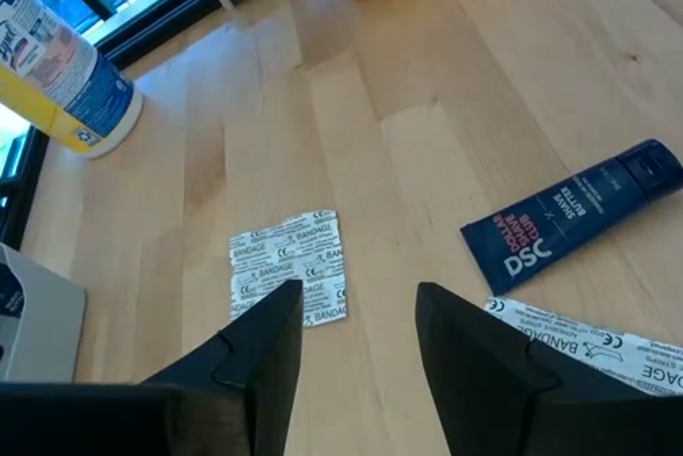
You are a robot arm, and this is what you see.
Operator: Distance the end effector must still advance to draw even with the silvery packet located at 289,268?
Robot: The forward offset of the silvery packet located at 289,268 from the gripper's fingertips along the approach axis is 18 cm.
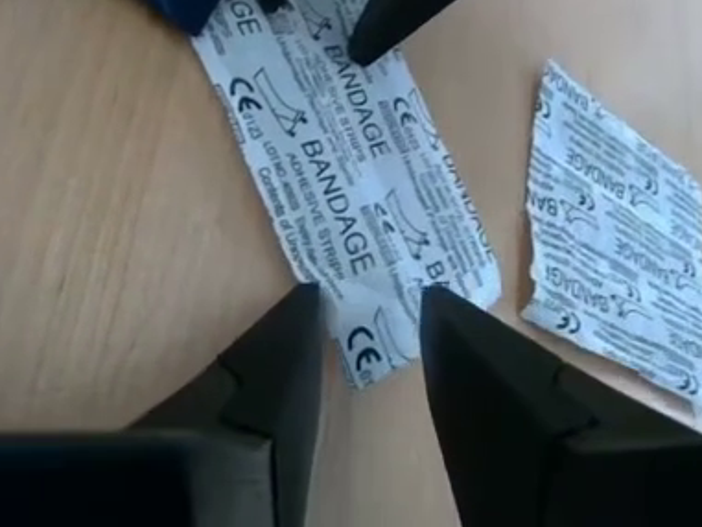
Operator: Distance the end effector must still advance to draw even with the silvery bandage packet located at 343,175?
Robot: The forward offset of the silvery bandage packet located at 343,175 from the gripper's fingertips along the approach axis is 2 cm.
